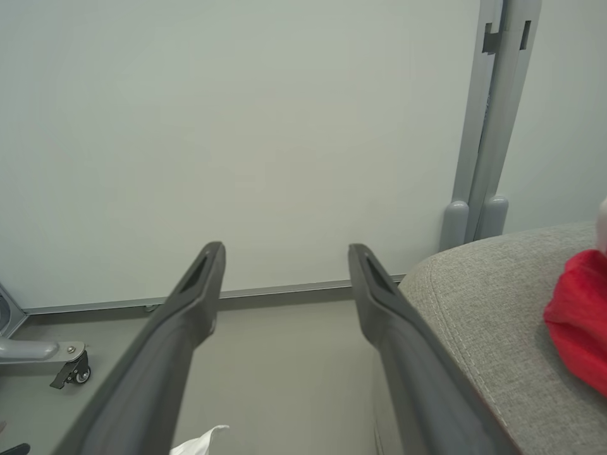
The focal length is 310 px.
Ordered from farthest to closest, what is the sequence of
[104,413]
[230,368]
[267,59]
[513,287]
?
[230,368] → [267,59] → [513,287] → [104,413]

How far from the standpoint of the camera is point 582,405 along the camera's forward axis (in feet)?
0.545

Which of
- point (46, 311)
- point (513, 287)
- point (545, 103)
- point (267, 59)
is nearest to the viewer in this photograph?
point (513, 287)

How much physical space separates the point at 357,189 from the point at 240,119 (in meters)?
0.222

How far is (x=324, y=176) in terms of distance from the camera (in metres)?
0.514

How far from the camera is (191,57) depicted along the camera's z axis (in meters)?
0.406

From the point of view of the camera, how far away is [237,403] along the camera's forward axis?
517 mm

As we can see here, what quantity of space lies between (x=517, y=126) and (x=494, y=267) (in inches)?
13.20

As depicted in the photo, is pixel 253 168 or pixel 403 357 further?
pixel 253 168

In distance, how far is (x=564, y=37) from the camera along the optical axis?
0.423 metres

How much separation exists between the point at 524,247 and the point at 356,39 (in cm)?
32.0

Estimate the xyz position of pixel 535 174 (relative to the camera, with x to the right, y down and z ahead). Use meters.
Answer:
(0.380, -0.087, 0.532)

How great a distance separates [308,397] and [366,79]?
50.4 centimetres

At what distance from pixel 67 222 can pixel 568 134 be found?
2.803ft

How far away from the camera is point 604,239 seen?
161mm

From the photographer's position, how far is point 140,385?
0.058 m

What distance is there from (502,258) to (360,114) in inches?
11.26

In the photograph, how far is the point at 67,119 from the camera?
0.436 m

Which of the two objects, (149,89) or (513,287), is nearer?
(513,287)

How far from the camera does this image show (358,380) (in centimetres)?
53.6

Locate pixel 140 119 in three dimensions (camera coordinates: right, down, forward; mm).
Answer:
(-246, -164, 446)

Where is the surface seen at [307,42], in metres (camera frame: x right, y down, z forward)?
(0.006, -0.247, 0.409)

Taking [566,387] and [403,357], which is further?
[566,387]
